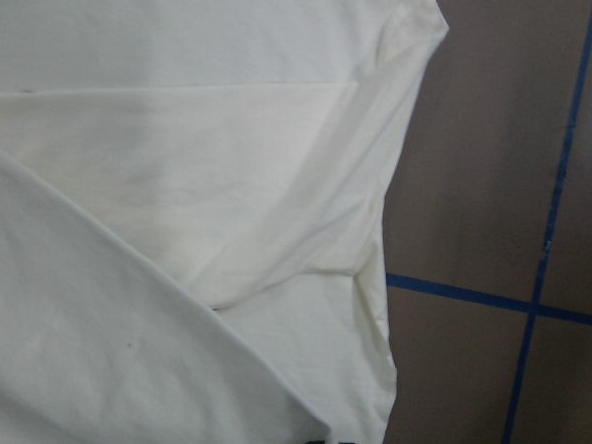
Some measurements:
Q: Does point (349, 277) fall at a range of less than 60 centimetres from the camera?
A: yes
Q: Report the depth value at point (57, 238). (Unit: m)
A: It's 0.218 metres away.
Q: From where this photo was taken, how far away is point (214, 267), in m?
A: The depth is 0.303 metres.
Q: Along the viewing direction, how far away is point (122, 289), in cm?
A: Estimated at 22.1 centimetres.
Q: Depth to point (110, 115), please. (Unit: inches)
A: Looks like 11.2 inches.
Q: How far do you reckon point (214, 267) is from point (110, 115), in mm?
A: I get 113 millimetres.
